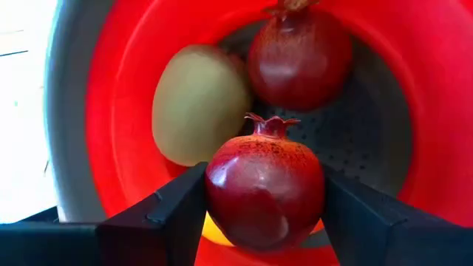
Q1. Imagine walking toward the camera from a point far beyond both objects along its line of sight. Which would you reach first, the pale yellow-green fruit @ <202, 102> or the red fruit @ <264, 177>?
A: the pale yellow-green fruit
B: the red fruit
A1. A

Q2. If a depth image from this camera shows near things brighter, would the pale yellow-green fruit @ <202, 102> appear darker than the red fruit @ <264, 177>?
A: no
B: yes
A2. B

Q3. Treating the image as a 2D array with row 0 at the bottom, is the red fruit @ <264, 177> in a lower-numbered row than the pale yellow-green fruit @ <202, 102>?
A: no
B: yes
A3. B

